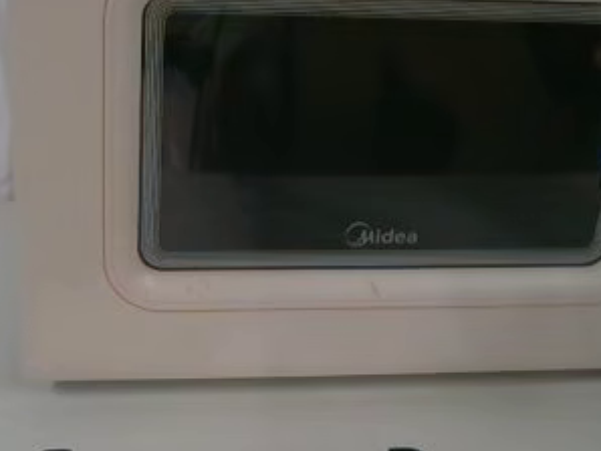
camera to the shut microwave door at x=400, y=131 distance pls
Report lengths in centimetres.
36.2 cm

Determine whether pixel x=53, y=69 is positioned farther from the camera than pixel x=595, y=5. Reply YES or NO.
NO

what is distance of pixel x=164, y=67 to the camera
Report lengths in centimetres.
32.2 cm

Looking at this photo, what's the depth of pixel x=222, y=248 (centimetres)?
36.4 cm

